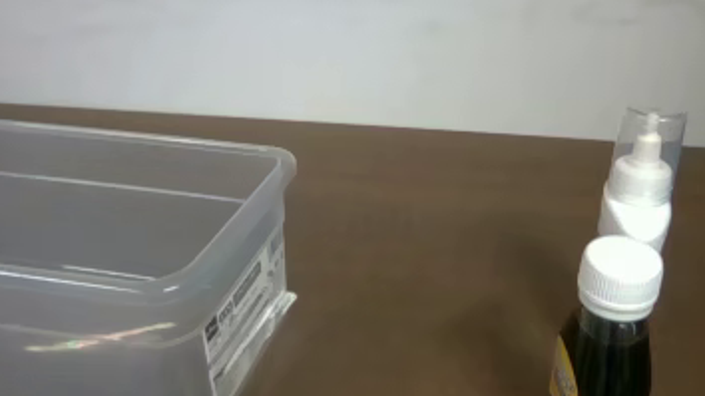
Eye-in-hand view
Query: The point at <46, 114> is how far from the camera?
Result: ~27.7 inches
Query: Could you estimate how far the point at <218, 102> is from the camera?
Result: ~26.7 inches
Query: what is distance of the point at <10, 180> to the camera
Result: ~15.7 inches
Query: Where along the depth axis is the point at <453, 281>, counting from the camera?
Result: ~16.3 inches
Query: Straight-line distance, the point at <395, 351> to the point at <10, 180>?
Result: ~9.6 inches
Query: Tell me the distance from the camera to the point at <325, 251>.
Result: ~17.8 inches
Query: Say which is more distant from the camera: the point at <337, 211> or the point at <395, 351>.
Result: the point at <337, 211>
